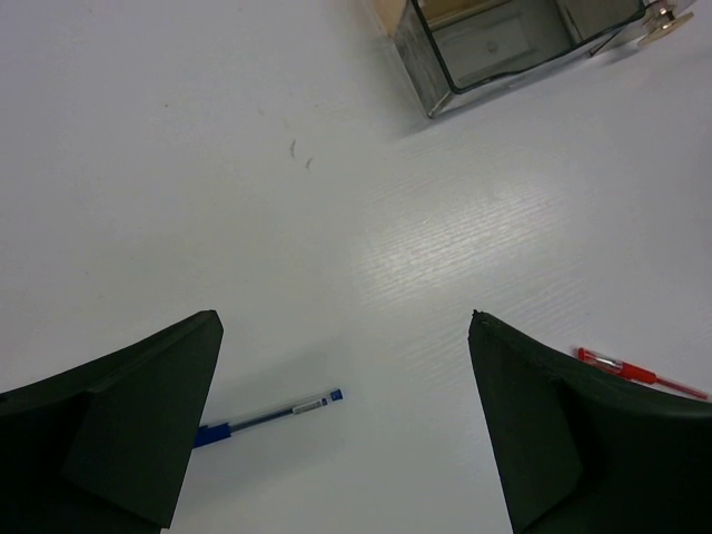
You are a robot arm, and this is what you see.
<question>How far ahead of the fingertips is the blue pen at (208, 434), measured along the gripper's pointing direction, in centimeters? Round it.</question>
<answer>3</answer>
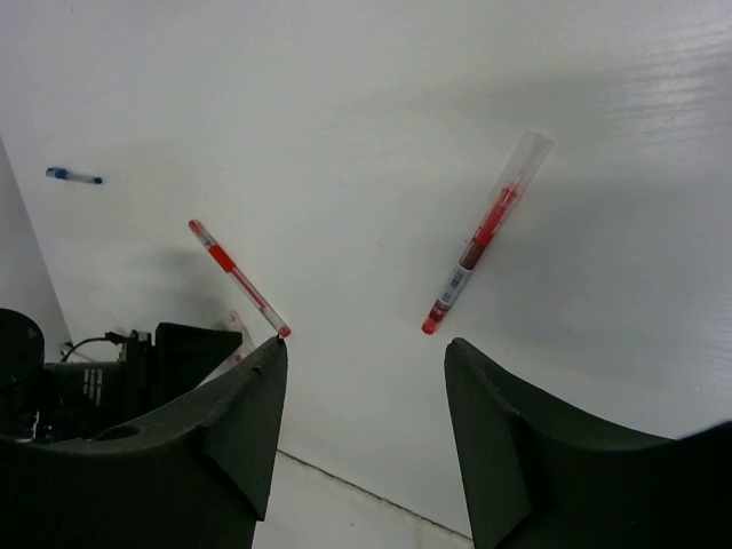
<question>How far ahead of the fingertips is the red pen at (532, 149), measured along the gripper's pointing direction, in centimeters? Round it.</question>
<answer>12</answer>
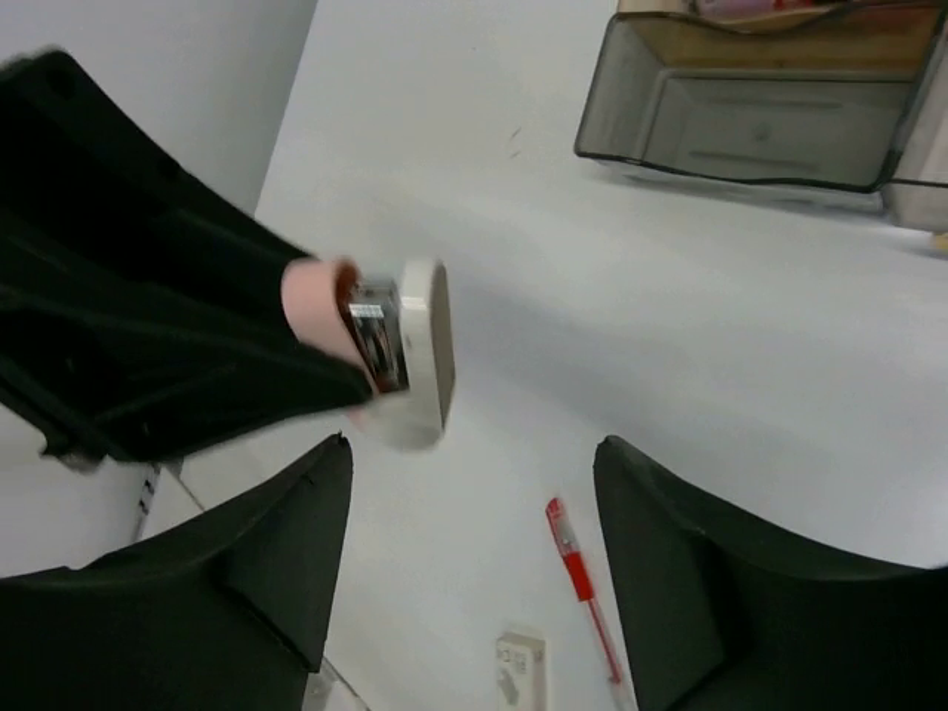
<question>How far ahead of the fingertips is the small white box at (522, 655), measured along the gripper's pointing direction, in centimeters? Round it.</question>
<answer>3</answer>
